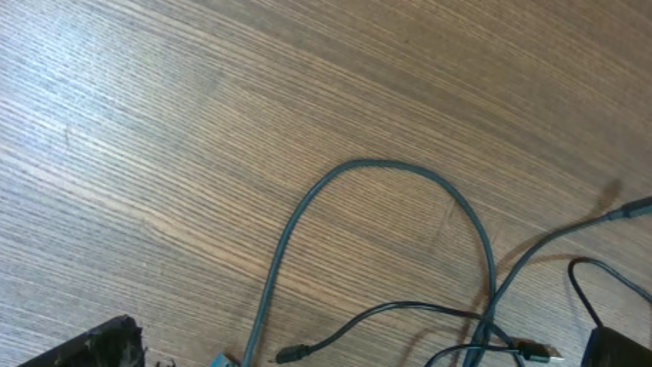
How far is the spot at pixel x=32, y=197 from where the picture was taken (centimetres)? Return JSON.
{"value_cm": 26.0}
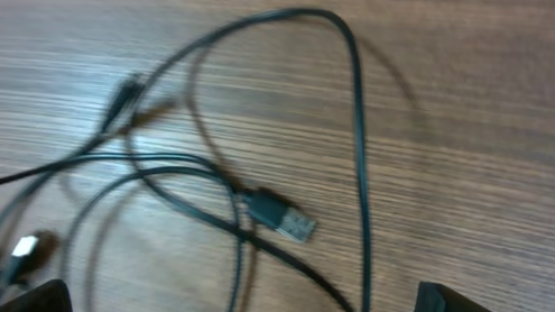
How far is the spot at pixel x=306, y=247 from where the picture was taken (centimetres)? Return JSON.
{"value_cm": 16.7}
